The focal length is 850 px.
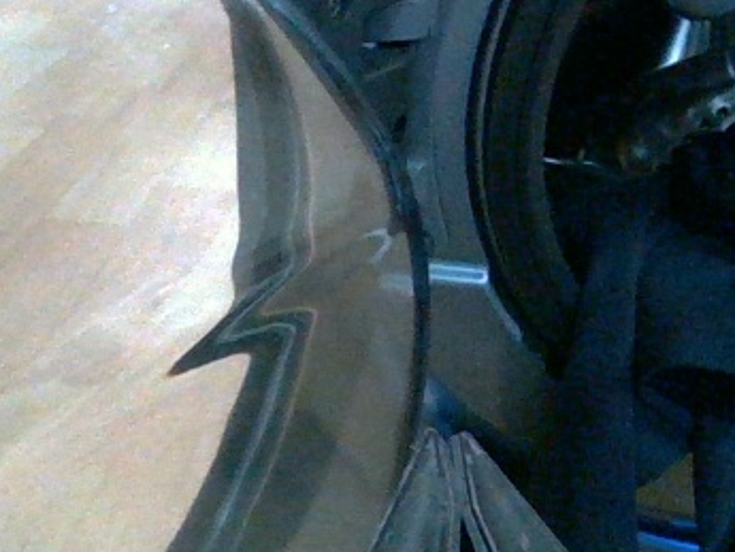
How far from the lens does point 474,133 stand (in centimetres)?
40.3

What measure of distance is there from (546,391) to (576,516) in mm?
95

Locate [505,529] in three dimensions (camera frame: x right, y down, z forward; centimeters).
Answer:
(1.3, 2.4, 7.9)

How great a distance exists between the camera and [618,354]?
0.415 meters

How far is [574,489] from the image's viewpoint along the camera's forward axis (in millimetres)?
409

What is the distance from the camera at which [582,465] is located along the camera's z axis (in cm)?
40.8

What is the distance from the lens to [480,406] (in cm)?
49.9

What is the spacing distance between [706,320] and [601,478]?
9.1 cm

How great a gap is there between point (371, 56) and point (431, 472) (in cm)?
26.9

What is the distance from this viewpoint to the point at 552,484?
419mm

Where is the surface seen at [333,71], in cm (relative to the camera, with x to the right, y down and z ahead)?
(-0.7, -4.2, 17.6)

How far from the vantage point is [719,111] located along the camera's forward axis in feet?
2.724

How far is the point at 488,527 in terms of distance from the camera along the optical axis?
8.0cm

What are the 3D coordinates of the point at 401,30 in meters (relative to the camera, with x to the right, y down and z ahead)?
(0.014, -0.099, 0.348)

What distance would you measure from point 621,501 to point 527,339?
10.4 centimetres

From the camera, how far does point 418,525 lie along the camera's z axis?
0.261 feet
